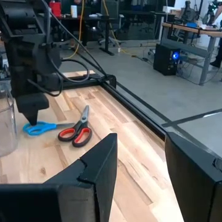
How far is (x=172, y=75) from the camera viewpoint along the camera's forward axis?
359.4cm

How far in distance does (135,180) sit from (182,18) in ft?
12.181

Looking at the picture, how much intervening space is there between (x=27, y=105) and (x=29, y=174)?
0.487 ft

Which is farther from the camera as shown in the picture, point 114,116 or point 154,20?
point 154,20

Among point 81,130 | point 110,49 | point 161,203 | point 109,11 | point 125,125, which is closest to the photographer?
point 161,203

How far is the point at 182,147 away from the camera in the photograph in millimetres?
85

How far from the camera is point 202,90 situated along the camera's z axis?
307.3cm

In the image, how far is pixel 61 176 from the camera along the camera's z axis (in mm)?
64

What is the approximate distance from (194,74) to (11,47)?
3.517 m

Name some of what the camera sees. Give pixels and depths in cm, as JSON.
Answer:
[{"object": "red-handled scissors", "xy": [77, 133], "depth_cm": 48.9}]

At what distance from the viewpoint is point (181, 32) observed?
3.617 meters

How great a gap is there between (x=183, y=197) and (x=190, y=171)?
0.60 inches

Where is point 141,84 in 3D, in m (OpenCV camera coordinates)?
(0.487, -0.414, 3.156)

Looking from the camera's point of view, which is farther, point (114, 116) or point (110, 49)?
point (110, 49)

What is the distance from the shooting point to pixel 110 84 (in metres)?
0.763

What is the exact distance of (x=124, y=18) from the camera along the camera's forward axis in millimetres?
4951

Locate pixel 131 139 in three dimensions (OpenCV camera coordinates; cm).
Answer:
(5.1, 7.0, 49.1)

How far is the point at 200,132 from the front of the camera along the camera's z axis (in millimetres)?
2057
